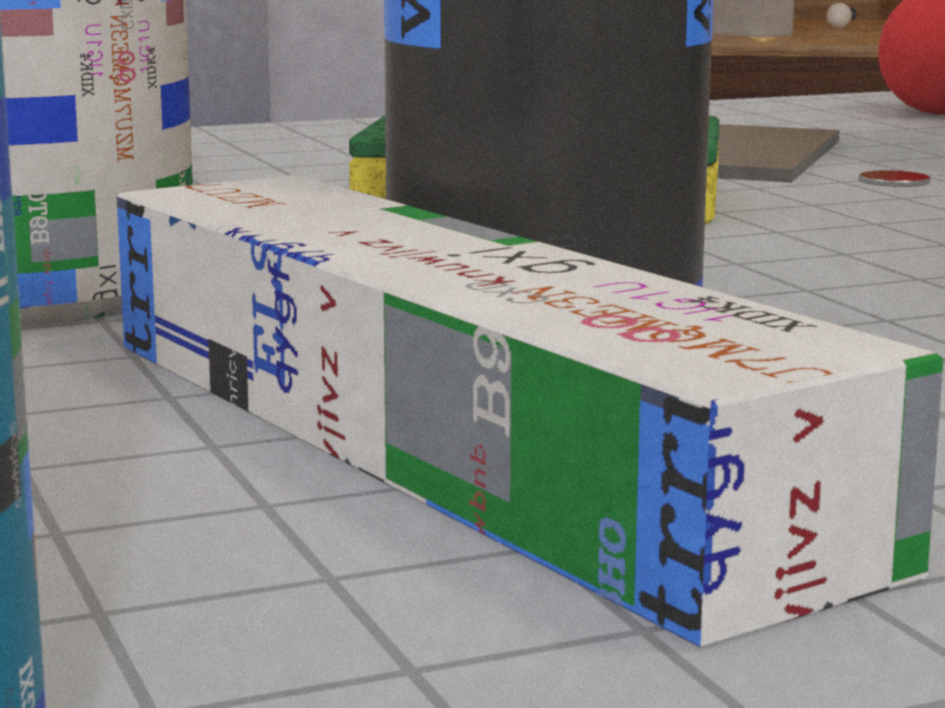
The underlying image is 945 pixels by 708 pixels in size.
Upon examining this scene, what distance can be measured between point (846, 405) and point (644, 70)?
14.4 cm

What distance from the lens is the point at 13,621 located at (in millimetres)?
165

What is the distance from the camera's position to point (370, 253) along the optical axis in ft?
1.072

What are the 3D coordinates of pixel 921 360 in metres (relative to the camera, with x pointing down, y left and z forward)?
(0.001, -0.065, 0.257)

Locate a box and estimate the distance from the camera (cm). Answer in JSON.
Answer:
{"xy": [551, 396], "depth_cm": 26.4}

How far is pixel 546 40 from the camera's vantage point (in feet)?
1.209

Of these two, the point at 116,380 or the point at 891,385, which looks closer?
the point at 891,385

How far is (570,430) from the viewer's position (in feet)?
0.857

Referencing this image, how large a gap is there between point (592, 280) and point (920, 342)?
0.131 meters

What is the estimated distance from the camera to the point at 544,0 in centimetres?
36.7

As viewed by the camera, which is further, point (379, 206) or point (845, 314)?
point (845, 314)

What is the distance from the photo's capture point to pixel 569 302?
0.289 m

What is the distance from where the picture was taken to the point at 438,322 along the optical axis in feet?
0.942

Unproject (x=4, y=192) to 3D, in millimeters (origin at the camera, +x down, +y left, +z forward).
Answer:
(-15, 42, 160)

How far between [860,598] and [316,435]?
0.361 ft

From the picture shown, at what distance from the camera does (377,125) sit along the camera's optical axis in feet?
1.895

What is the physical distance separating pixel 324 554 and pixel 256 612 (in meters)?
0.024

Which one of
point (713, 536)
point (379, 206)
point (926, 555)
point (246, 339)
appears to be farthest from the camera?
point (379, 206)
